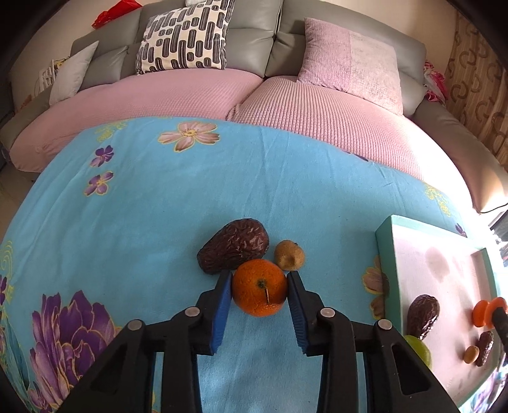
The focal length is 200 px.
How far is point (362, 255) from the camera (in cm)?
16.9
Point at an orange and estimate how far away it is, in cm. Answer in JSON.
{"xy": [260, 284], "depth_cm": 11.0}
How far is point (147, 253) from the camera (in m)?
0.145
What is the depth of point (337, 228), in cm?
18.3
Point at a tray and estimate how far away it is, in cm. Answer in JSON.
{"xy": [417, 266], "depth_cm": 16.3}
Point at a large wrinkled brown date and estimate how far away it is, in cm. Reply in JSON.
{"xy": [242, 240], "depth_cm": 13.6}
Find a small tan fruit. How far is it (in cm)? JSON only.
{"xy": [290, 257], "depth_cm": 14.5}
